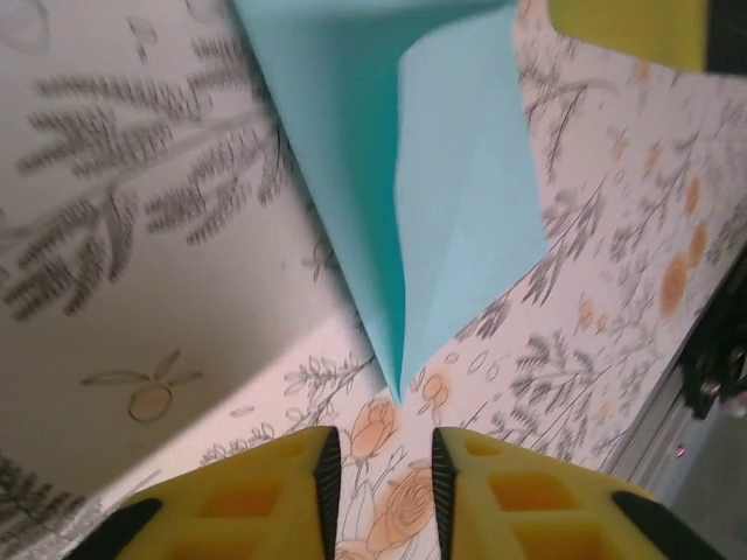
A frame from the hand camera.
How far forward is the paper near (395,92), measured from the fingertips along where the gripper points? 6.2cm
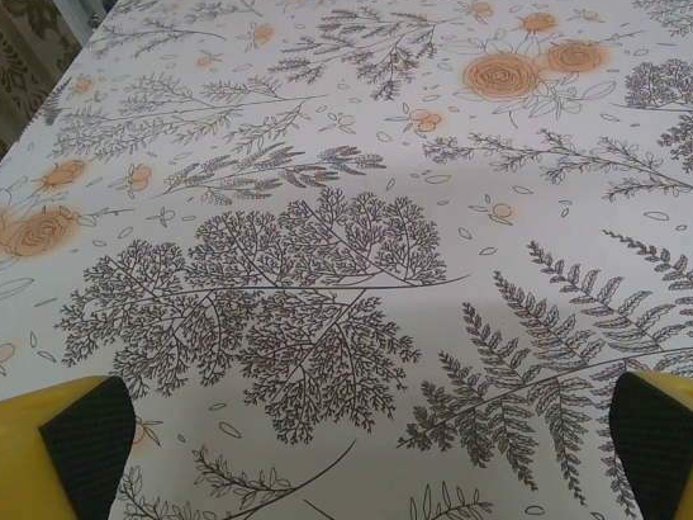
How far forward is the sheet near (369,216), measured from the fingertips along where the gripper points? 12.2cm
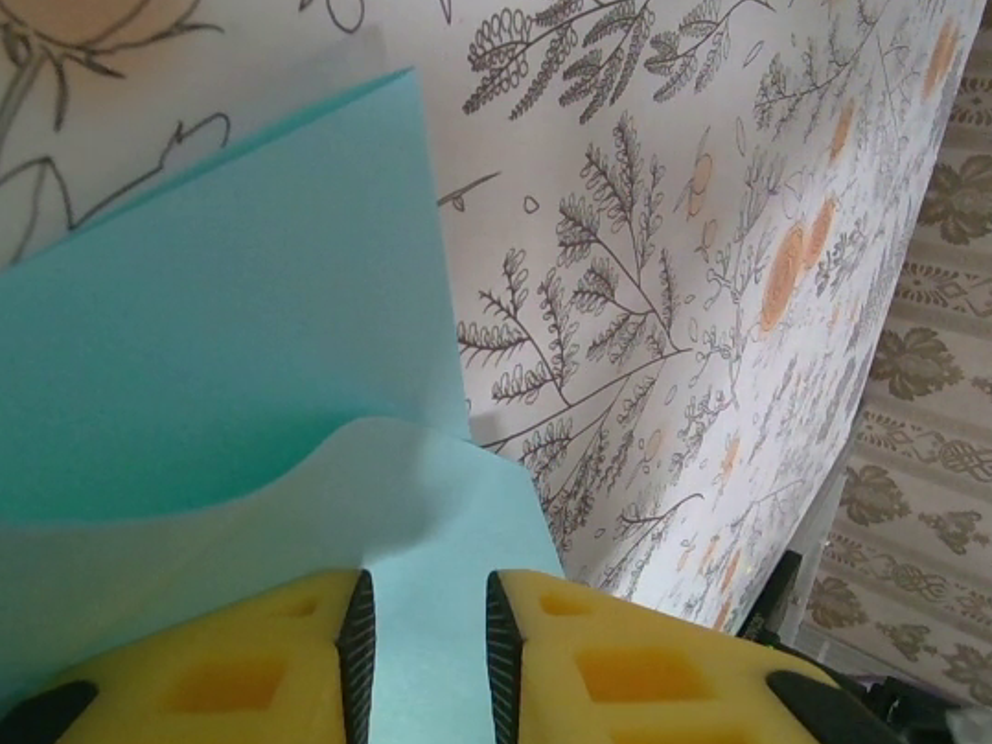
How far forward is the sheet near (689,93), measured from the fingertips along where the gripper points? 7.4cm
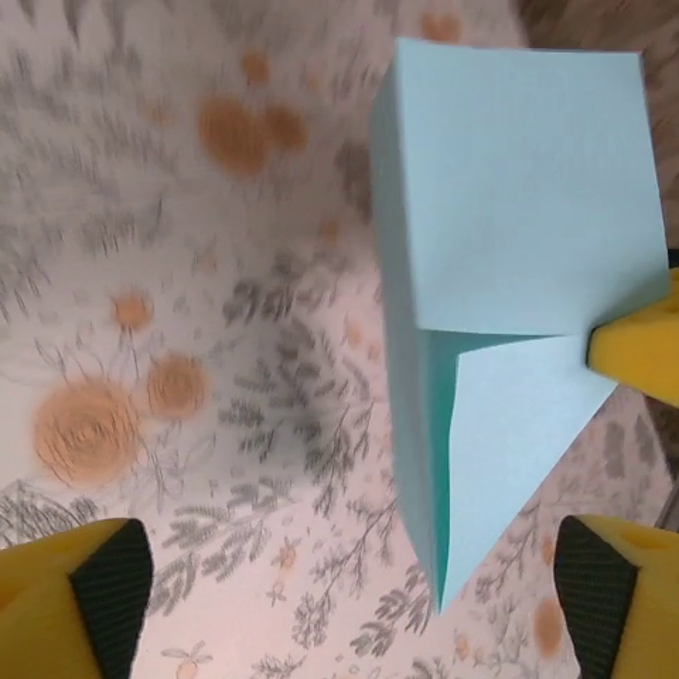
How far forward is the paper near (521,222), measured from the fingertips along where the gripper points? 11.6cm
